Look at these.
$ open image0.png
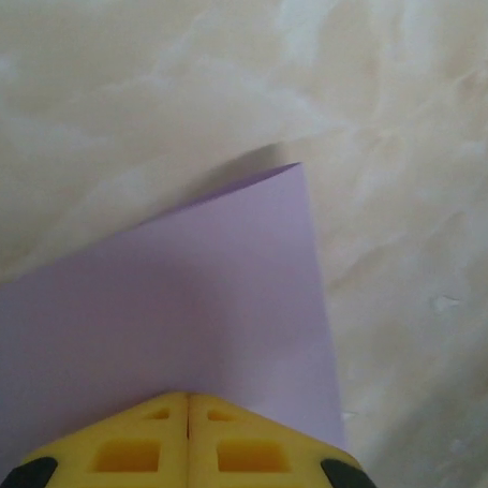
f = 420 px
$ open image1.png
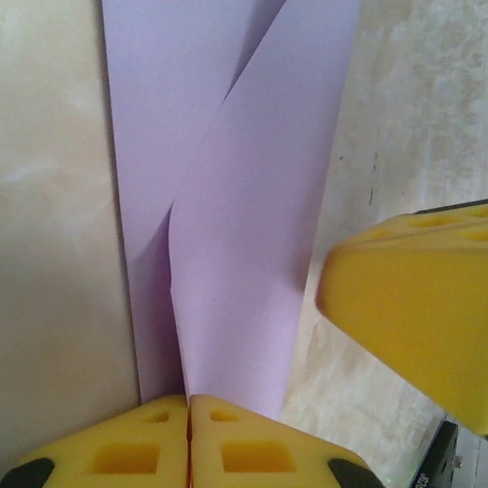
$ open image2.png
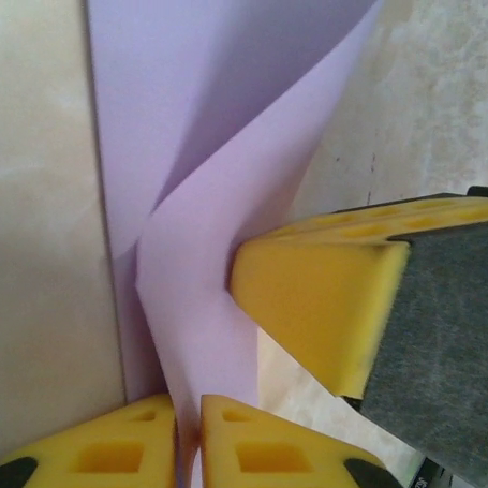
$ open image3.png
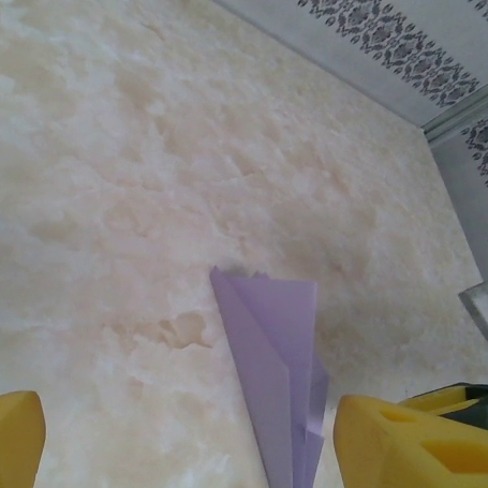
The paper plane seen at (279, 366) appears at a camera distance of 11 in.
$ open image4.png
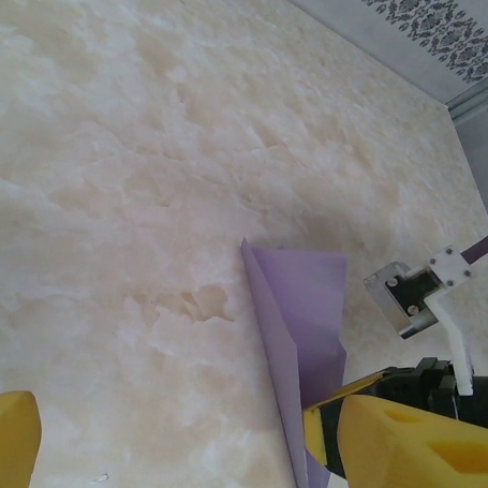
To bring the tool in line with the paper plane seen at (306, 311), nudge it right.
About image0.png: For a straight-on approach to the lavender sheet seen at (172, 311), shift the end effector 0 in to the left and 1 in up.
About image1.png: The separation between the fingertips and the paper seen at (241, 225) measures 2 in.
